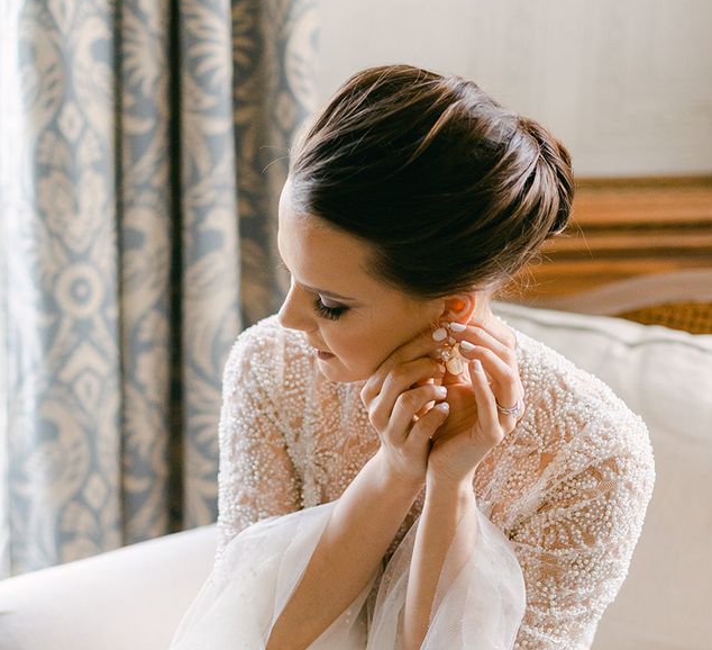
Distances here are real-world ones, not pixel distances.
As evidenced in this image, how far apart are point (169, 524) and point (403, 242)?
117 cm

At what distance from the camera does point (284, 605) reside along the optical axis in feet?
4.00

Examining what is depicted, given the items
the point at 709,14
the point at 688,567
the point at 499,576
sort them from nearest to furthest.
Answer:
1. the point at 499,576
2. the point at 688,567
3. the point at 709,14

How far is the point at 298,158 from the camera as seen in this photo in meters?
1.04

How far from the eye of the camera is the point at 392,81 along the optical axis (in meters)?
1.00

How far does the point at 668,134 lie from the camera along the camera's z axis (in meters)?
2.21

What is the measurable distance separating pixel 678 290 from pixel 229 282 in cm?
79

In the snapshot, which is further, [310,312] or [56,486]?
[56,486]

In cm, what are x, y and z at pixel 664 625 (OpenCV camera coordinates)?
(44, 43, 142)

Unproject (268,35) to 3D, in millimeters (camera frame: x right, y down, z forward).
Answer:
(-152, -506, 1729)

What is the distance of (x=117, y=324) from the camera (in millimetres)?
1734

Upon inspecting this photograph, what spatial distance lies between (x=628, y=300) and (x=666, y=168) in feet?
1.95

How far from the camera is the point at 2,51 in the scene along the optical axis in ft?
5.38

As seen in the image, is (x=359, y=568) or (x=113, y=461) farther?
(x=113, y=461)

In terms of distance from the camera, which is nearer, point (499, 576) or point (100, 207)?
point (499, 576)

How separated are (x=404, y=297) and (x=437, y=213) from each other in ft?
0.38

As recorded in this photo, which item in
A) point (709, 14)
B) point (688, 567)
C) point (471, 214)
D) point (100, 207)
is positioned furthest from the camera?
point (709, 14)

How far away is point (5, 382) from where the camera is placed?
177 centimetres

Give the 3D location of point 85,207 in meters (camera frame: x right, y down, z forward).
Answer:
(-0.45, -0.20, 1.65)

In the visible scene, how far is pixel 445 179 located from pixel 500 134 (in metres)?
0.08

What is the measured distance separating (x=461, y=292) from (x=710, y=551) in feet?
2.09

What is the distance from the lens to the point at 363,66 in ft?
6.56

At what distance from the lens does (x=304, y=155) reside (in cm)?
101
